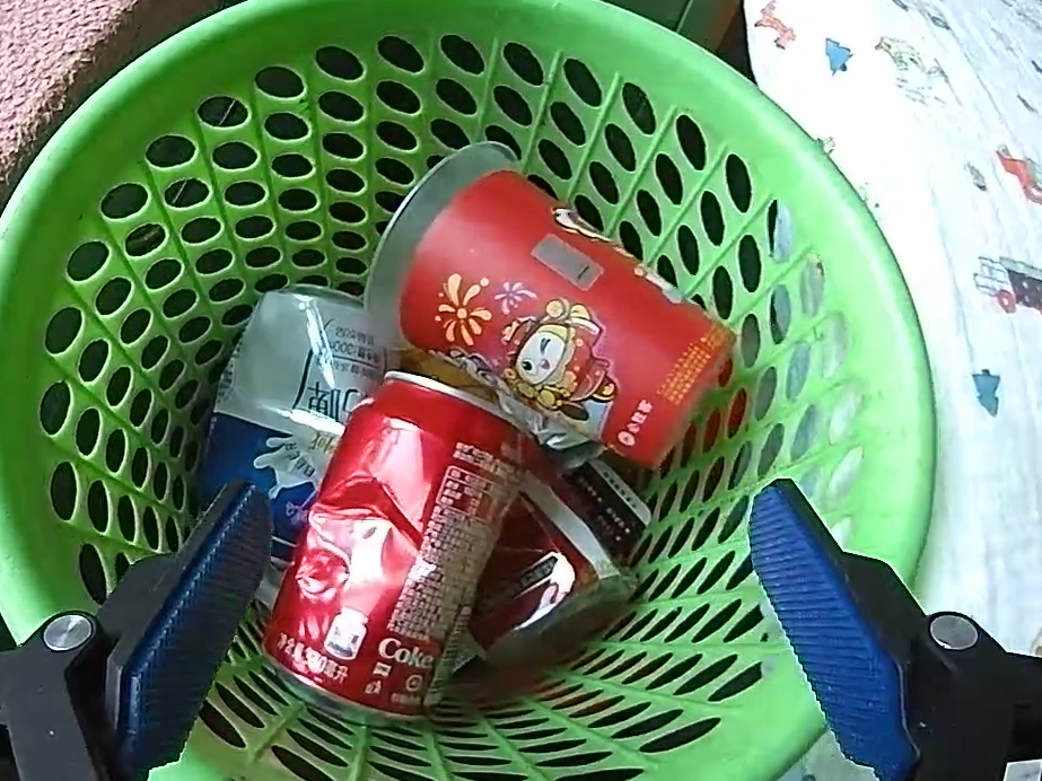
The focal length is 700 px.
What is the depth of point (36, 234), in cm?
15.6
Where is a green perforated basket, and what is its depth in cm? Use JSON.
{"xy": [252, 155], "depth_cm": 24.3}
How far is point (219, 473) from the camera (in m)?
0.25
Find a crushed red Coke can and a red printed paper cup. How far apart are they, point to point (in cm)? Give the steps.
Crushed red Coke can: at (427, 466), depth ≈ 21.2 cm
Red printed paper cup: at (490, 278), depth ≈ 23.2 cm
Gap across the image ≈ 6.2 cm
Depth gap = 23.2 − 21.2 = 2.0 cm
Distance = √(gap across the image² + depth gap²) = √(6.2² + 2.0²) = 6.5 cm
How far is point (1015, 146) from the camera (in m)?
0.29
